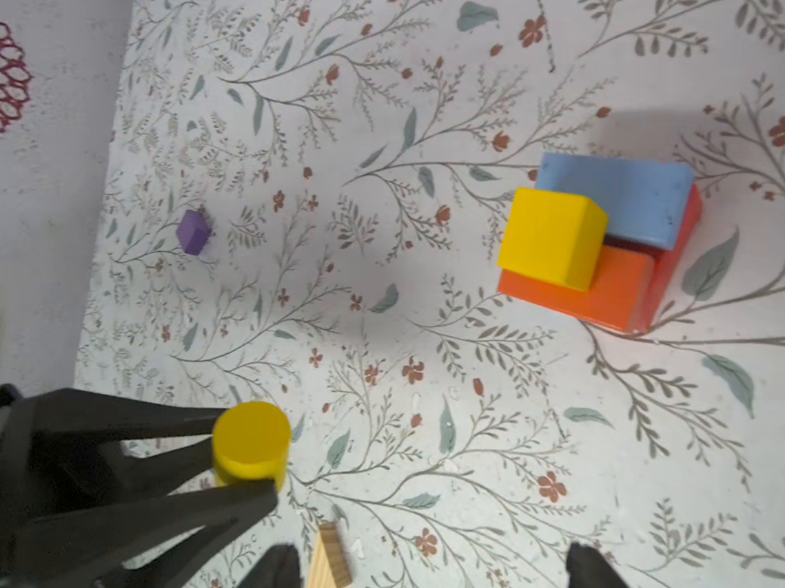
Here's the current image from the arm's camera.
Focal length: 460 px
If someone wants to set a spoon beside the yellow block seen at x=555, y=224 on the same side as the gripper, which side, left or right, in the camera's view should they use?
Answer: Left
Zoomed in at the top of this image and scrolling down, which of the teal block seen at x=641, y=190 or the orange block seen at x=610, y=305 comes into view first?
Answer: The teal block
